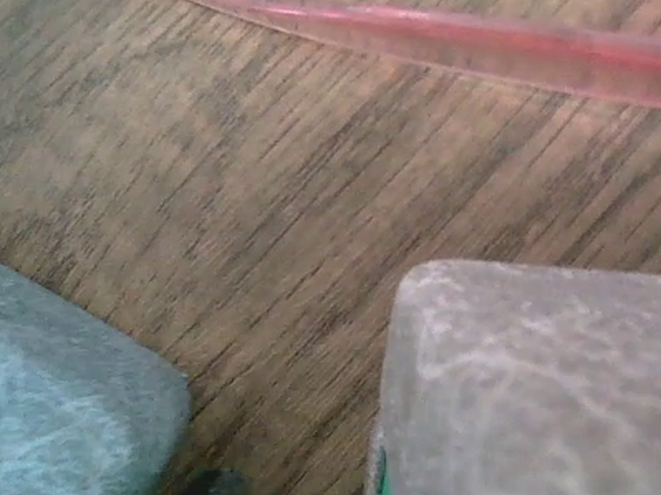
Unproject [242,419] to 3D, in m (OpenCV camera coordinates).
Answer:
(-0.013, 0.026, 0.098)

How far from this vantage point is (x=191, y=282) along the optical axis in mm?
99

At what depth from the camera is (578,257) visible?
97 mm

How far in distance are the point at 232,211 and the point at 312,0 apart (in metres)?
0.034

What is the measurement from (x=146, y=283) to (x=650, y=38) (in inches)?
3.36

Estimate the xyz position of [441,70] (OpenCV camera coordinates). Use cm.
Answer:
(1.7, -2.7, 9.8)

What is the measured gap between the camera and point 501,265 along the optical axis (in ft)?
0.312

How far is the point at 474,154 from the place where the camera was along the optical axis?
0.098 metres

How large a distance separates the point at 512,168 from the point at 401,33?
0.086 ft

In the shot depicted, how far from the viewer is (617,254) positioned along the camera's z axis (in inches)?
3.81

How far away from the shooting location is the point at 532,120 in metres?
0.098

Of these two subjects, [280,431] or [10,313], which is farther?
[280,431]

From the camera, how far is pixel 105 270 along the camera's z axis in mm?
99

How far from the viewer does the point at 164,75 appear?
0.325ft

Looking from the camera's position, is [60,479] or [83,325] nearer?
[60,479]

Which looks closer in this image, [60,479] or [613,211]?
[60,479]

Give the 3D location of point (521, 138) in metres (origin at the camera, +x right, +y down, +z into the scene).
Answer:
(0.029, -0.017, 0.098)

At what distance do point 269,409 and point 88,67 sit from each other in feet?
0.189

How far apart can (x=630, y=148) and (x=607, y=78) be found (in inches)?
0.44

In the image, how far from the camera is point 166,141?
99mm

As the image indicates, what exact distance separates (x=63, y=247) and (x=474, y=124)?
0.210ft
